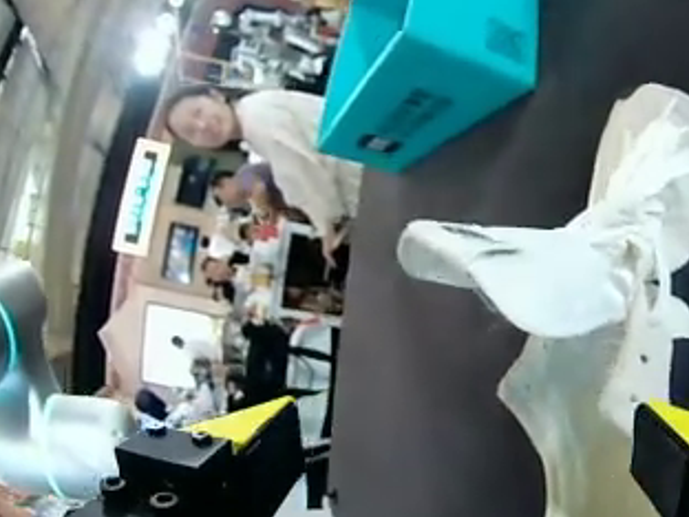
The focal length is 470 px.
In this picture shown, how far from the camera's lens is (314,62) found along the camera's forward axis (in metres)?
4.367

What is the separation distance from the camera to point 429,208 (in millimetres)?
594

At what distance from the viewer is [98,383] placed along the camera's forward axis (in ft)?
18.559

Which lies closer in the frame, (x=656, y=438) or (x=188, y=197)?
(x=656, y=438)

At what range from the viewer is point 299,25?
13.748 ft

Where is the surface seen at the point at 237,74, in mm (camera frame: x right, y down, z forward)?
(-1314, -2041, 4950)

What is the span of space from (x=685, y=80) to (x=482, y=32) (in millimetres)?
207

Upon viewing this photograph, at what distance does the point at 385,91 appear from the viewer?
0.472 meters

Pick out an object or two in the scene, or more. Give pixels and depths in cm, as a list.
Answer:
- shoe (615, 248): 16.4 cm

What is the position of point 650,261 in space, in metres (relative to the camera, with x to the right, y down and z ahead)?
(0.121, 0.002, 0.156)

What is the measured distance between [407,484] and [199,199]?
5548 millimetres

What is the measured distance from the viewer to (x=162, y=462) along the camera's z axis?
74 mm

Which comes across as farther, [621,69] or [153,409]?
[153,409]

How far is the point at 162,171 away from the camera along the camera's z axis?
18.204 ft

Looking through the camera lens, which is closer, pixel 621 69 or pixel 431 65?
pixel 621 69

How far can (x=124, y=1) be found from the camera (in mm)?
4922

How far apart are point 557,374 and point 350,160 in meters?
0.568

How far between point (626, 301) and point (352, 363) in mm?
707
